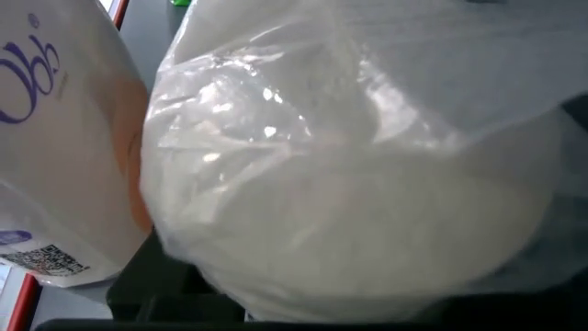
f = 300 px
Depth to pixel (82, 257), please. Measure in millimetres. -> Approx. 175 millimetres
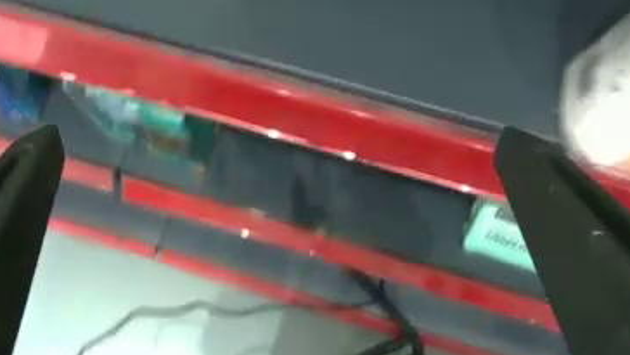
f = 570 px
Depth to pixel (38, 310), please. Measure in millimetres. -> Approx. 1113 millimetres
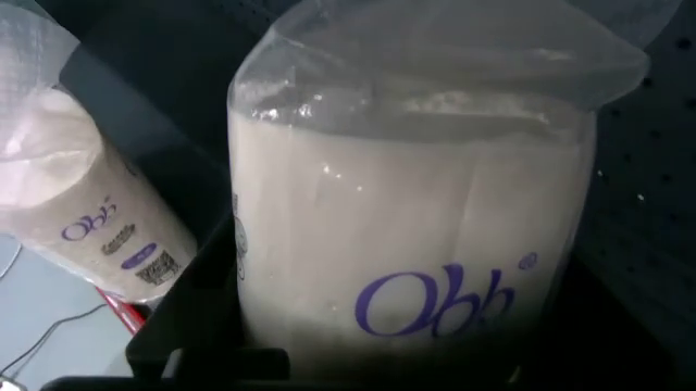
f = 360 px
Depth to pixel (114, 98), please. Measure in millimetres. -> Approx. 433 millimetres
